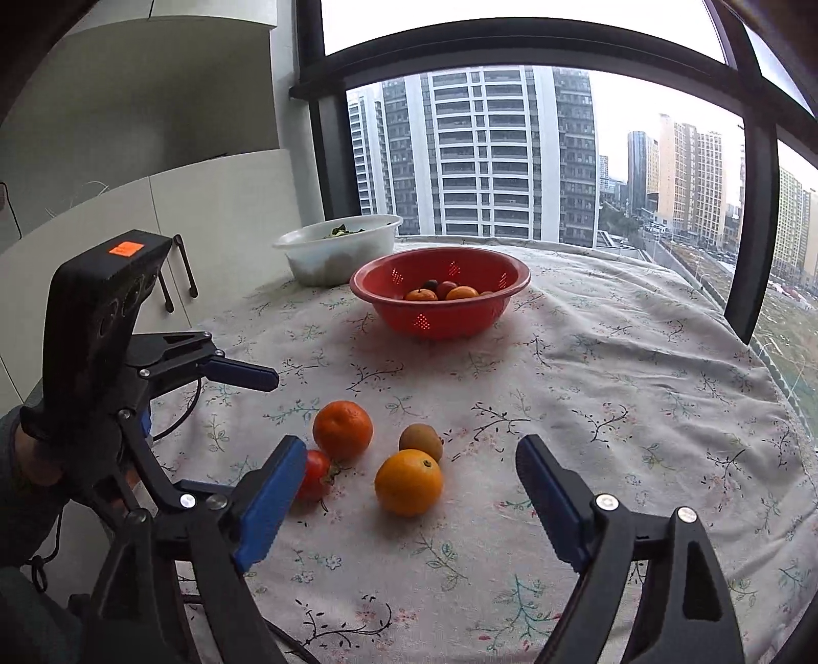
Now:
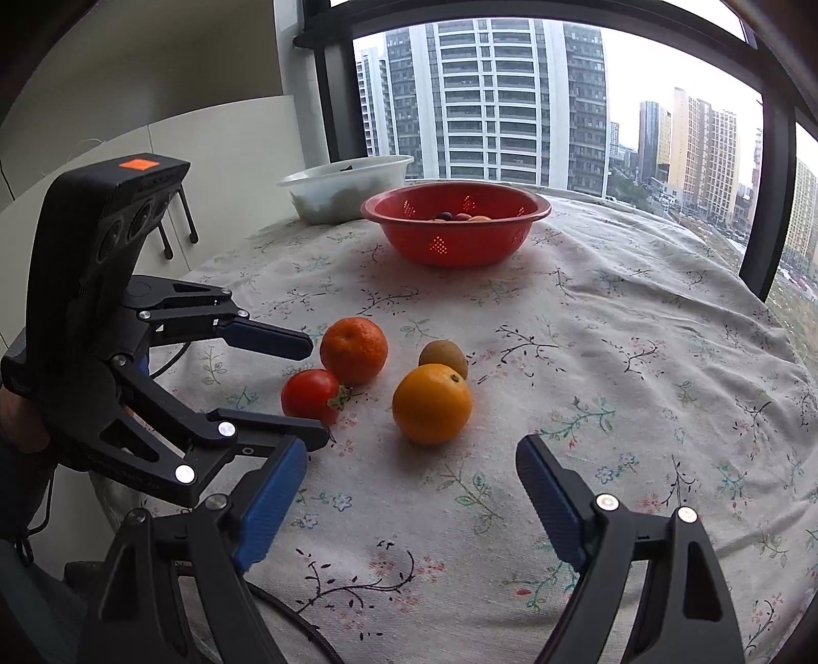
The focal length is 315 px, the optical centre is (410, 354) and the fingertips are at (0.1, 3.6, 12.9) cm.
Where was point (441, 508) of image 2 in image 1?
[414, 569]
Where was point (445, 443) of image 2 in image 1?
[419, 515]
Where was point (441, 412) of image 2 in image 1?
[415, 490]
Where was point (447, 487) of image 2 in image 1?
[420, 552]
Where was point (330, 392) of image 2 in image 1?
[321, 470]
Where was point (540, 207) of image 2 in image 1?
[520, 275]
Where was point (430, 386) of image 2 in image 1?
[406, 469]
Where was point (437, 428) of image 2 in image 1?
[412, 503]
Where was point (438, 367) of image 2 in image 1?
[414, 453]
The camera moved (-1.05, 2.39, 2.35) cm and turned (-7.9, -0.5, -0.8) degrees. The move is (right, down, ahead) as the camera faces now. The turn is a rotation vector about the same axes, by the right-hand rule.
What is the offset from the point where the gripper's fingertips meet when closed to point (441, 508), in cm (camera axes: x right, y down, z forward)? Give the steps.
Same point in image 1: (414, 569)
Lens distortion: too large to triangulate
Depth by eye ≈ 11.9 cm
Right of the camera ≈ 1.3 cm
Down from the camera ≈ 6.4 cm
Offset = (right, down, depth) - fingertips = (1.3, 6.4, 11.9) - (0.1, 3.6, 12.9) = (1.2, 2.8, -1.0) cm
Is that point where the fingertips would close? no
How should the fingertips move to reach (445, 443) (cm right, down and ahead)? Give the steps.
Same point in image 1: (419, 515)
Lens distortion: small
With the camera's turn undone = (419, 515) rotated by (7.9, 0.5, 0.8) degrees = (419, 464)
Shift in x = 419 - 445 = -26 px
Pixels from centre = 419 - 410 = 9 px
Depth = (focal length · move right - pixels from centre · move ahead) / shift = (315 · (-1.05) - 9 · 2.35) / (-26) = (-330.75 - 21.15) / (-26) = -351.9 / (-26) = 13.5 cm
Right of the camera ≈ 1.5 cm
Down from the camera ≈ 4.0 cm
Offset = (right, down, depth) - fingertips = (1.5, 4.0, 13.5) - (0.1, 3.6, 12.9) = (1.4, 0.4, 0.6) cm
Is that point where the fingertips would close? yes
